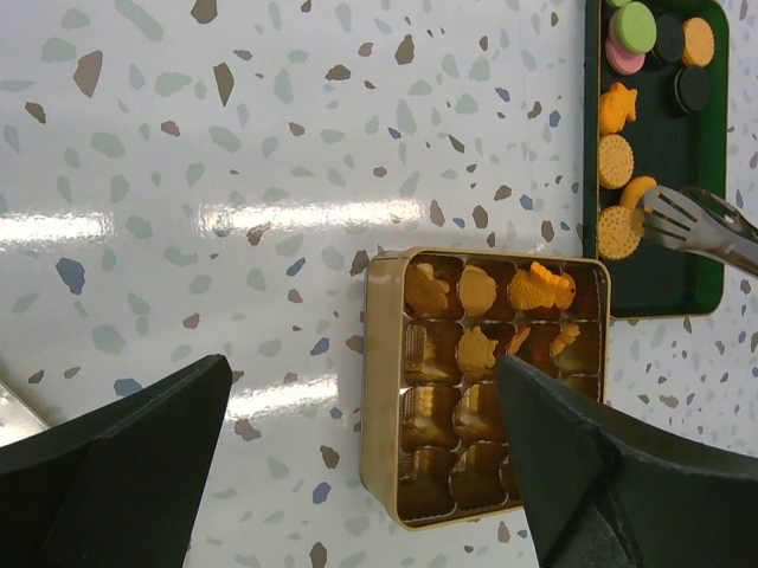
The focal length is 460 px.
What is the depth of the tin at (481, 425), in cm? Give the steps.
Actual size: about 18.0 cm
Edges: (477, 520), (490, 252)
Size in pixels = sqrt((490 - 477)^2 + (520 - 252)^2) = 268 px
Distance from the camera = focal length * actual size / size in pixels = 460 * 18.0 / 268 = 30.9 cm
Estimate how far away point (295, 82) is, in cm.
31.0
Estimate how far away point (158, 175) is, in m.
0.277
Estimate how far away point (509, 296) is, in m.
0.339
